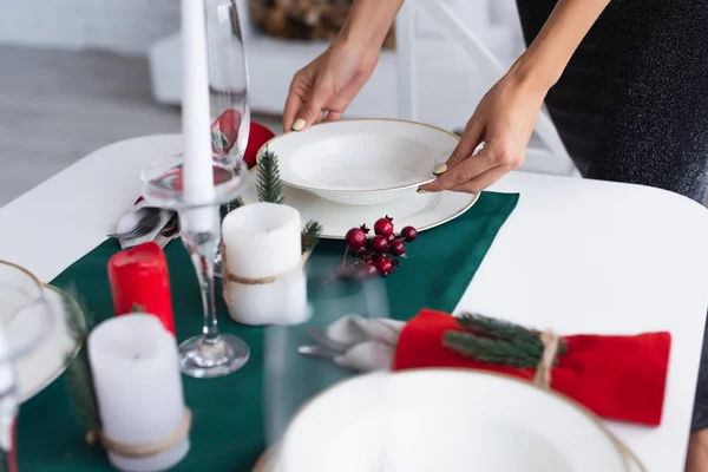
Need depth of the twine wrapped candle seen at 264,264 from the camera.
1.11 metres

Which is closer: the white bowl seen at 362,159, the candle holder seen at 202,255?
the candle holder

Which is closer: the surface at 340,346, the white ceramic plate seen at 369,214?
the surface at 340,346

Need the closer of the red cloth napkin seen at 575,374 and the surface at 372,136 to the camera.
the red cloth napkin seen at 575,374

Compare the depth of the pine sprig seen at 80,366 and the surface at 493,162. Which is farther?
the surface at 493,162

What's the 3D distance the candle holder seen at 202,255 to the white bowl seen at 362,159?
0.49 metres

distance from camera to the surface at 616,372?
1.03 metres

